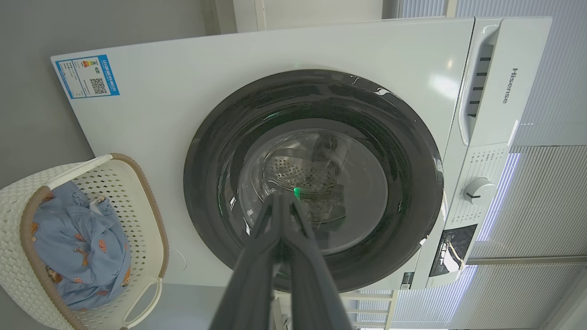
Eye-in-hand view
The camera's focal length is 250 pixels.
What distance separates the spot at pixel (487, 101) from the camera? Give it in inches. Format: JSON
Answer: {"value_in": 15.4}
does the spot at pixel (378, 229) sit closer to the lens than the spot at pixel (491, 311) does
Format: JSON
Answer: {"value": true}
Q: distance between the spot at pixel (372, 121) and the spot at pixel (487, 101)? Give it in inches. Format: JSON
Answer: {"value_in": 7.4}
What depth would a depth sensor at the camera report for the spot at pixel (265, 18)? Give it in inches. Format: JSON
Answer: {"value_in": 40.5}
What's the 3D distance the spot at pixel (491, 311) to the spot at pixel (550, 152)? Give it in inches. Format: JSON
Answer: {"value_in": 54.7}
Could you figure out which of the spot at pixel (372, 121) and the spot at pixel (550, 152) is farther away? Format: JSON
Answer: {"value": "spot at pixel (550, 152)"}
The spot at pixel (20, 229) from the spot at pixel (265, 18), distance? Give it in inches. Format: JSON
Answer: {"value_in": 41.2}
